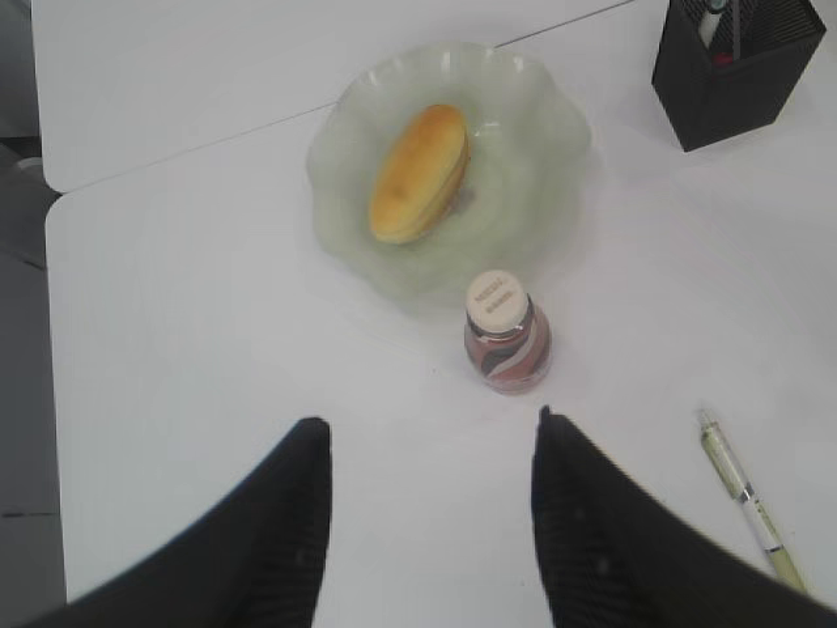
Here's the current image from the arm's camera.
The breadth of the pale green plate at column 527, row 131 is about 20.0 centimeters.
Measured across, the bread at column 423, row 170 comes to 5.9 centimeters.
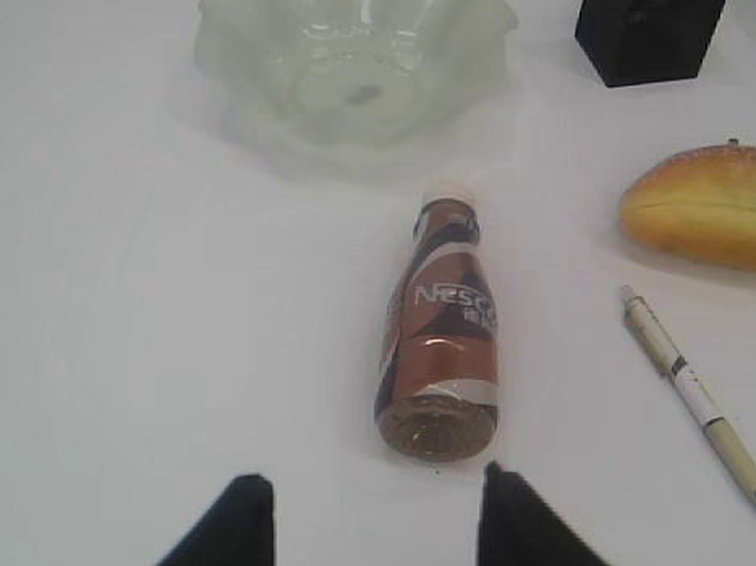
The breadth of the coffee bottle at column 437, row 372 is about 5.3 centimeters.
